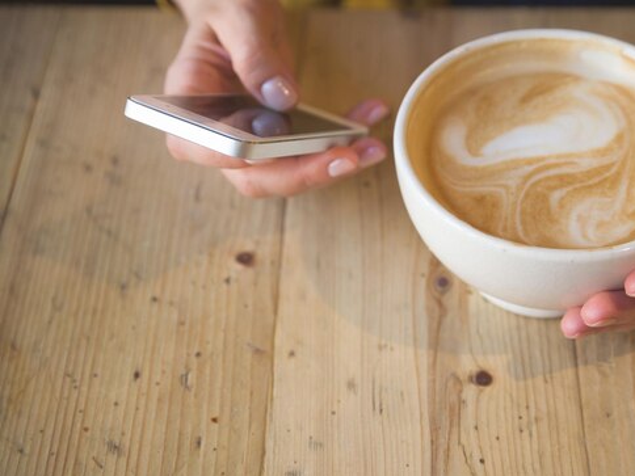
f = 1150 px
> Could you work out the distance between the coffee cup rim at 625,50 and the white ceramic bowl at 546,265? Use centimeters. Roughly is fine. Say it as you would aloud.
fourteen centimetres
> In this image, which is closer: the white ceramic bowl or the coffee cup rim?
the white ceramic bowl
